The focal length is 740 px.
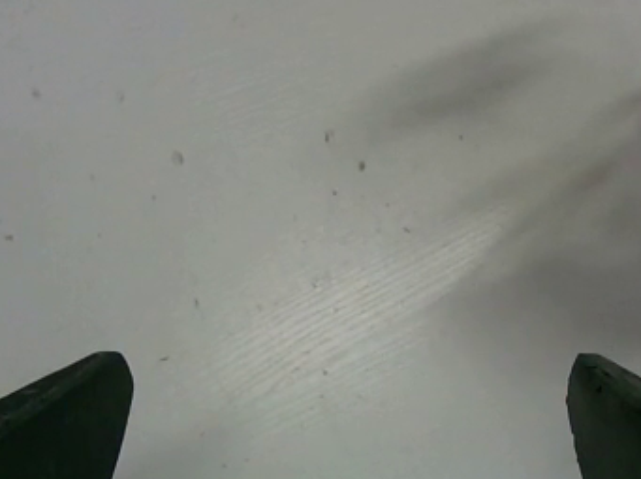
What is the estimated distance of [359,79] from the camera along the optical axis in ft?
1.487

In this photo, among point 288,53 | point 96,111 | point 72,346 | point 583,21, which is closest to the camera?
point 72,346

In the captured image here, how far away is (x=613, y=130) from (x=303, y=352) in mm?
260

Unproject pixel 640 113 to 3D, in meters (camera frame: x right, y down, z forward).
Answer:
(0.219, -0.087, 0.497)

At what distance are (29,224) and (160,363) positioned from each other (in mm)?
99

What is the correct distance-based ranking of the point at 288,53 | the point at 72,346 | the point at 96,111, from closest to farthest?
1. the point at 72,346
2. the point at 96,111
3. the point at 288,53

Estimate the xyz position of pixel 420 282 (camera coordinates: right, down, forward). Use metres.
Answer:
(0.058, 0.025, 0.436)

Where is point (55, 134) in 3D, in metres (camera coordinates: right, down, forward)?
(-0.142, -0.056, 0.406)

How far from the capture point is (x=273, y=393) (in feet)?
1.328

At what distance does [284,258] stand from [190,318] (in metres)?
0.062

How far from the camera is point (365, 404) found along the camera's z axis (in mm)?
415

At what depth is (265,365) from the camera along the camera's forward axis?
0.407 meters

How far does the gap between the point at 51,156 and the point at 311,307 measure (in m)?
0.160

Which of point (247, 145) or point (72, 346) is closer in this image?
point (72, 346)

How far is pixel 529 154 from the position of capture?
1.543 ft

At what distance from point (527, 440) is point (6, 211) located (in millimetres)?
319

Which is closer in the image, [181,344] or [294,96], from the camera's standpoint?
[181,344]

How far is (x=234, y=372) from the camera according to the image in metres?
0.402

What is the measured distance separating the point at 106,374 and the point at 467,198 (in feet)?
1.115

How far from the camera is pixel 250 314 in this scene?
41.0cm

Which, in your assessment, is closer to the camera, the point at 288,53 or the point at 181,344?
the point at 181,344

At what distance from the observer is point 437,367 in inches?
16.87

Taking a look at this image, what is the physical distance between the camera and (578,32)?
1.634ft
